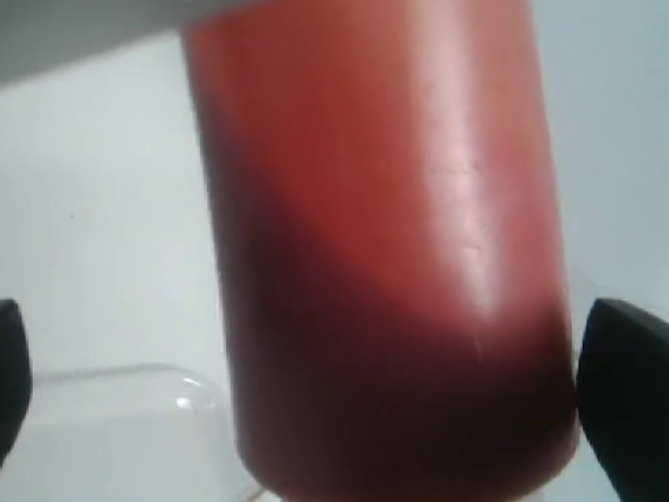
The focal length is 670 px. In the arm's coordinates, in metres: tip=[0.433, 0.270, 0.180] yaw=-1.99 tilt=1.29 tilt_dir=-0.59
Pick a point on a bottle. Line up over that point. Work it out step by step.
Bottle: pixel (383, 235)
Going straight down, the gripper lands at: (300, 383)
Gap right in the image ≈ -0.011 m (measured in the arm's xy plane; from this camera angle, the point appears right of the landing spot)
Gap up in the image ≈ -0.004 m
Image right, in the arm's axes = (cos(yaw), sin(yaw)) = (cos(-1.99), sin(-1.99)) = (-0.407, -0.913)
Image up, in the arm's axes = (-sin(yaw), cos(yaw)) = (0.913, -0.407)
Move = gap right · image right + gap up · image up = -0.011 · (-0.407, -0.913) + (-0.004) · (0.913, -0.407) = (0.001, 0.012) m
New position = tip + move = (0.433, 0.270) + (0.001, 0.012) = (0.434, 0.282) m
Distance to move = √(0.001² + 0.012²) = 0.012 m
Lined up before moving (within 0.02 m)? 0.012 < 0.02, so yes
